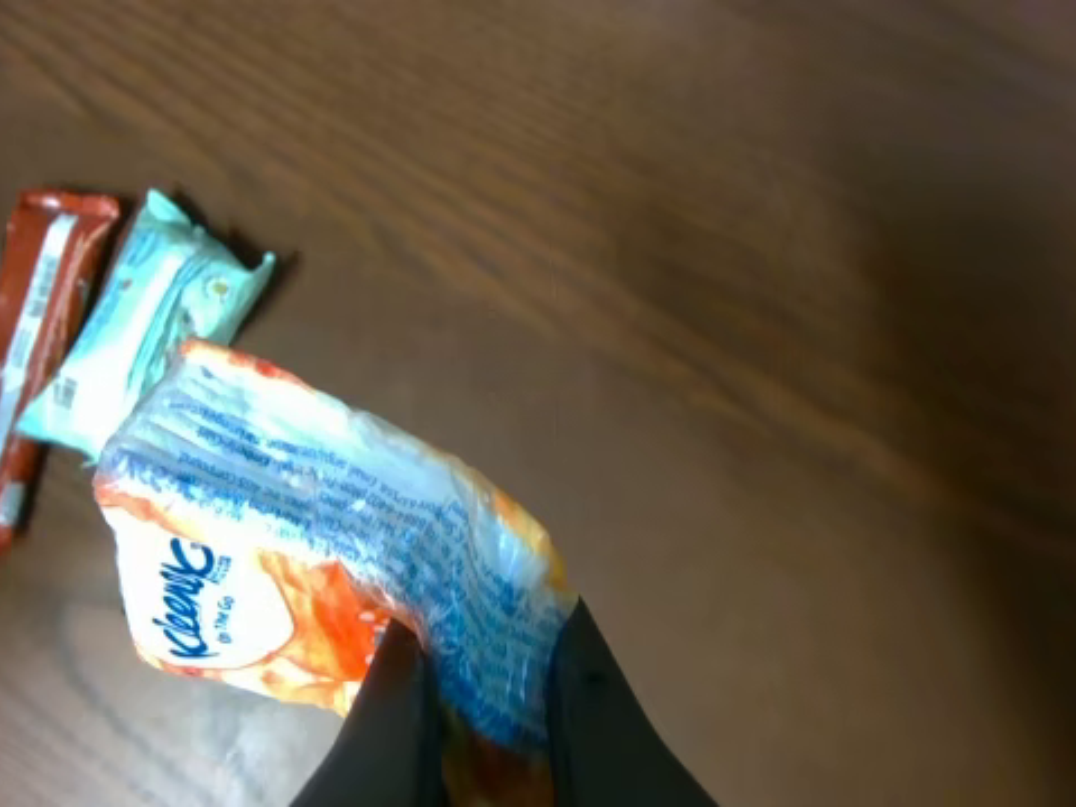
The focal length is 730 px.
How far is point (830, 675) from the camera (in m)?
0.317
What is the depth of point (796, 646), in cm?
31.9
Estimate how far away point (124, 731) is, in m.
0.328
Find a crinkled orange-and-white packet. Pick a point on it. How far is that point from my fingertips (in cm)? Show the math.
Where the fingertips would meet: at (469, 667), depth ≈ 9.5 cm
Crinkled orange-and-white packet: at (305, 527), depth ≈ 7.9 cm
Forward = object depth - fingertip depth = 7.9 - 9.5 = -1.6 cm
Right of the fingertips ≈ -1.8 cm
Down from the fingertips ≈ -2.1 cm
Distance = √(forward² + right² + down²) = √((-1.6)² + (-1.8)² + (-2.1)²) = 3.2 cm
